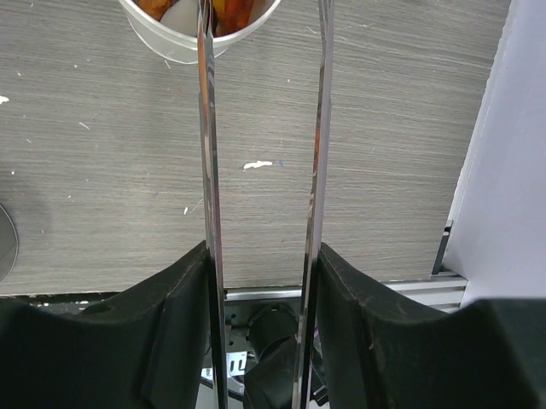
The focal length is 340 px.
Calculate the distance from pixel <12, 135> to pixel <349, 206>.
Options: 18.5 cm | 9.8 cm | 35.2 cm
35.2 cm
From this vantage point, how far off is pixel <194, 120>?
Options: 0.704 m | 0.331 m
0.331 m
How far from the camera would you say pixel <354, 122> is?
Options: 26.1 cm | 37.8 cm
37.8 cm
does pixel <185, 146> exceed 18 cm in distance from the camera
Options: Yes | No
Yes
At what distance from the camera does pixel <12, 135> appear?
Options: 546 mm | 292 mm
292 mm
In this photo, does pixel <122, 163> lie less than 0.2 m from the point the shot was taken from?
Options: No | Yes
No
